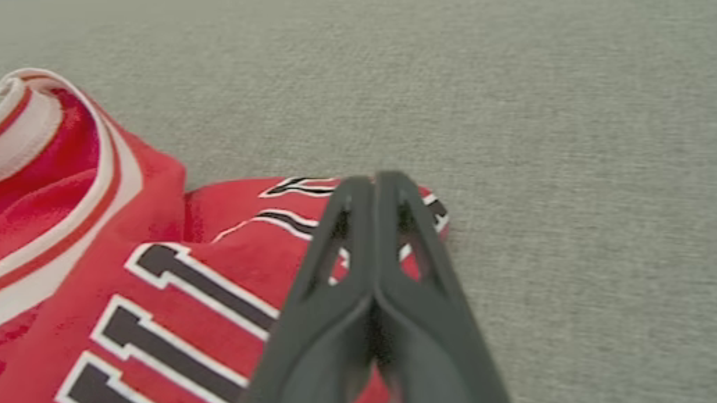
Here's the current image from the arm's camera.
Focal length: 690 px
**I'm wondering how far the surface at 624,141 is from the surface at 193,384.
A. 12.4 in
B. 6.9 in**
B. 6.9 in

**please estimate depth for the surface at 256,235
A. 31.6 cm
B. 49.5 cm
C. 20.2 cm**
C. 20.2 cm

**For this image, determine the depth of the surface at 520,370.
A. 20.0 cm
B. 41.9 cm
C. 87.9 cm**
A. 20.0 cm

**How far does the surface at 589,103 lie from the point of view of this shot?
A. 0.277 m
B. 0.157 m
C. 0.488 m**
A. 0.277 m

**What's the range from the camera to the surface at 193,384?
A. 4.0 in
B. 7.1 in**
B. 7.1 in

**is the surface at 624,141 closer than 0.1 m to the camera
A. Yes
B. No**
B. No

